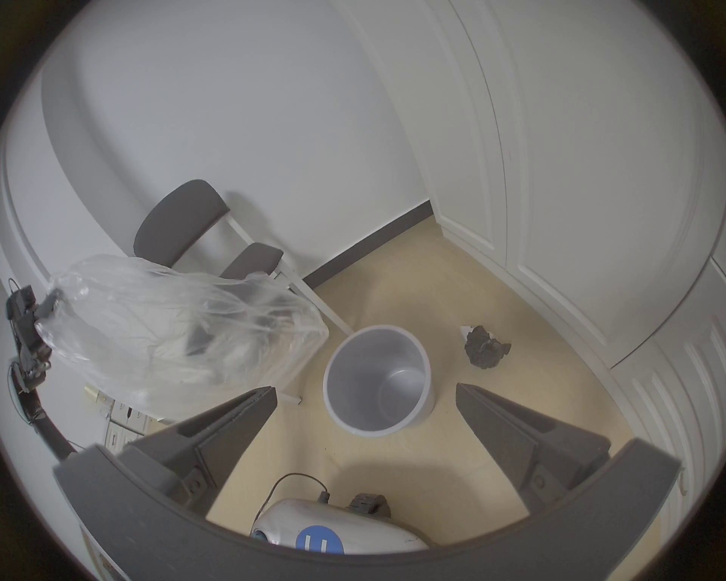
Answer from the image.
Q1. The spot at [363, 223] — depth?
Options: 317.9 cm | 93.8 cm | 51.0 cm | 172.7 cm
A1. 93.8 cm

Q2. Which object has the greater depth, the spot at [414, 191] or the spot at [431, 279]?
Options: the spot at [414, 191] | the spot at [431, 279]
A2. the spot at [414, 191]

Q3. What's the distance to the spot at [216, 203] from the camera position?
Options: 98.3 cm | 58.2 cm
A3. 58.2 cm

